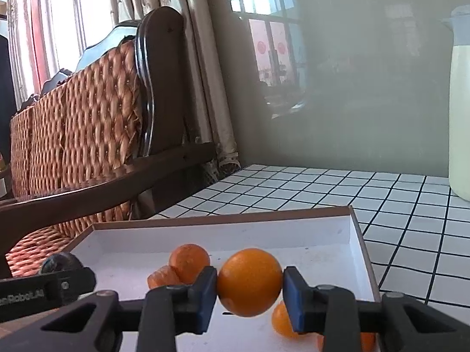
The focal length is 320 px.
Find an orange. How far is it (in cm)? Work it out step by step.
Position in the image: (249, 279)
Endpoints: (231, 312), (267, 252)
Apparent size = sqrt((267 - 231)^2 + (312 - 252)^2) = 70 px
True size ≈ 3.1 cm
Depth = focal length * true size / apparent size = 320 * 3.1 / 70 = 14.2 cm
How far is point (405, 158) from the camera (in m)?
0.53
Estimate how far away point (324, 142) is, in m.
0.62
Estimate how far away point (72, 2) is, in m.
1.12
